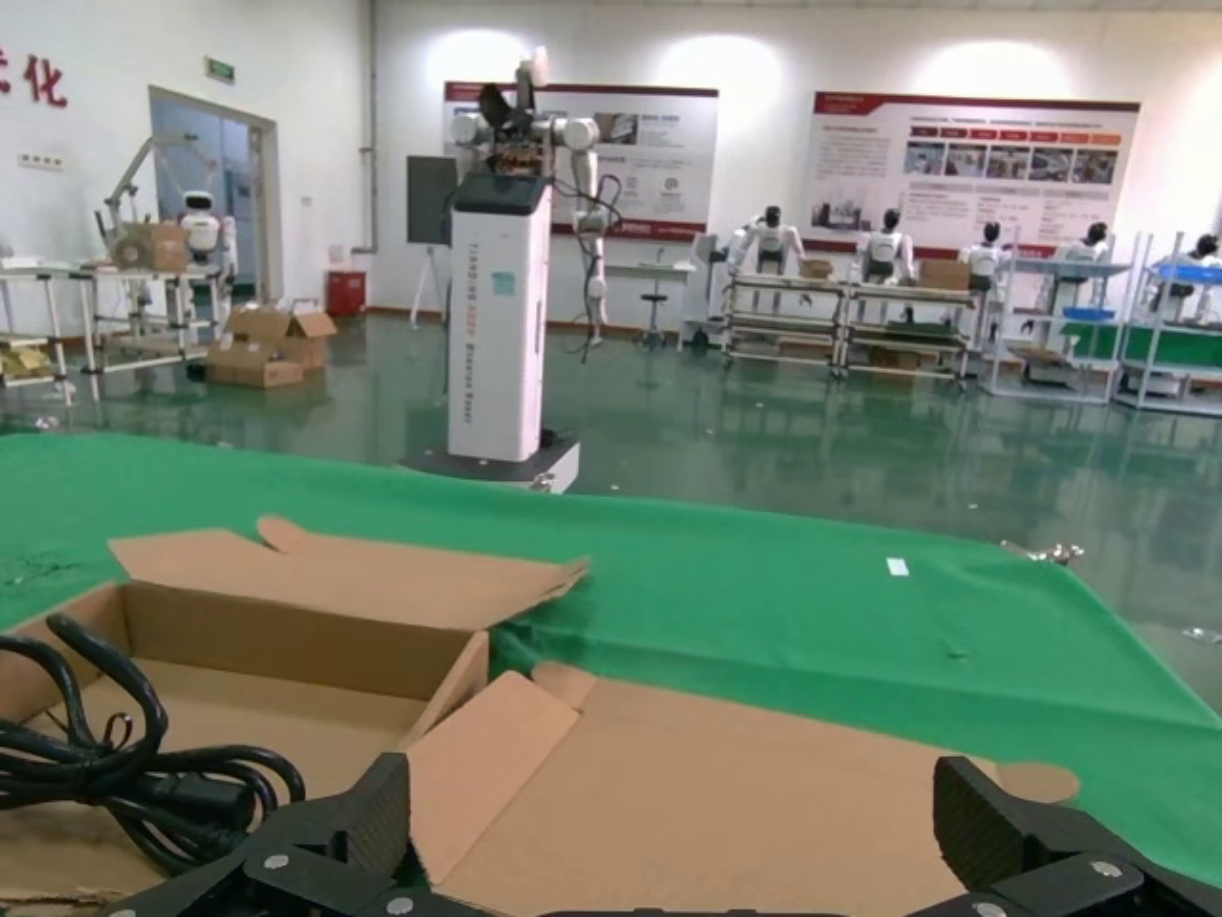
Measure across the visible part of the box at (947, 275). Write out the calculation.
Actual size: about 35.4 cm
Edge pixels: (921, 275), (969, 275)
Apparent size = 969 - 921 = 48 px
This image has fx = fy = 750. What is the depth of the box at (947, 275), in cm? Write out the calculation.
Distance = focal length * actual size / apparent size = 750 * 35.4 / 48 = 553.1 cm
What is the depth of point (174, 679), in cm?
47.3
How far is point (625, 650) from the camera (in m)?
0.53
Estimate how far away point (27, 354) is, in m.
4.03
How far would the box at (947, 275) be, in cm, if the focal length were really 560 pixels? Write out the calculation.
Distance = focal length * actual size / apparent size = 560 * 35.4 / 48 = 413.0 cm
